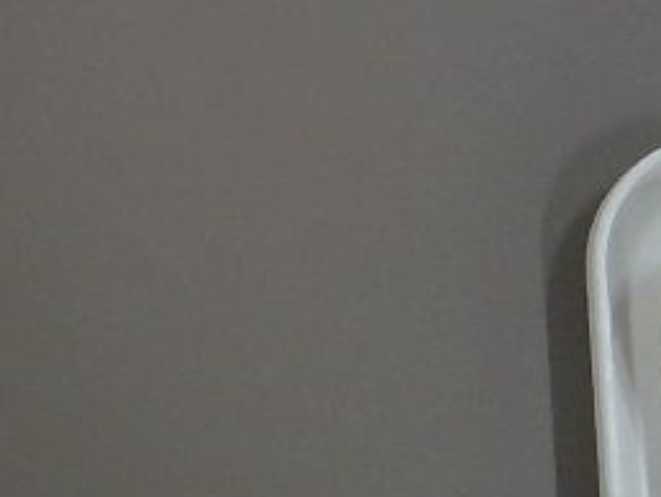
Q: Point (290, 434) — depth? Report lengths in inches. Tell me briefly.
A: The range from the camera to point (290, 434) is 12.1 inches.
Q: Range to point (147, 431)? Report lengths in inches. Tell me briefly.
A: Point (147, 431) lies at roughly 11.8 inches from the camera.
Q: Give me the depth of point (521, 262). Report lengths in inches. Tell me briefly.
A: The estimated depth of point (521, 262) from the camera is 12.8 inches.
Q: If you stretched a string from point (290, 434) straight to point (198, 242), how long would it be? Report lengths in inches. Tell me briefly.
A: The real-world distance between point (290, 434) and point (198, 242) is approximately 2.2 inches.
